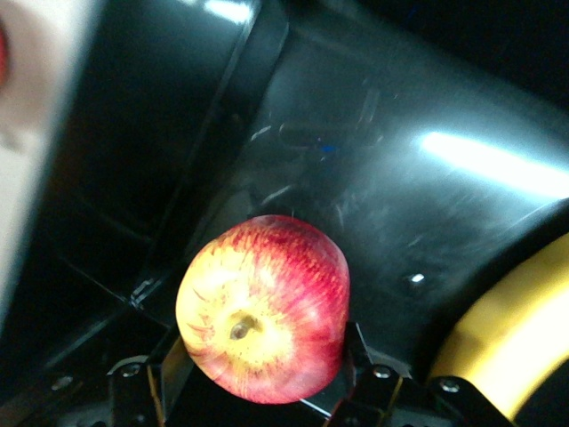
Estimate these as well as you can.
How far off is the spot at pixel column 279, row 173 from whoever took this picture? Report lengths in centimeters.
19.8 cm.
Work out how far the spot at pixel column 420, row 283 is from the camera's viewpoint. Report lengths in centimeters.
20.0 cm.
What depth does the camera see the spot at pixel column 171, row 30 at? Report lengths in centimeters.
14.3 cm.
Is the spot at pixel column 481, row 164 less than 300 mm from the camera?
Yes.
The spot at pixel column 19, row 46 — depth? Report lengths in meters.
0.203 m.
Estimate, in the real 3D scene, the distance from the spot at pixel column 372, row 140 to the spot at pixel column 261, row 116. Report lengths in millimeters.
62 mm.
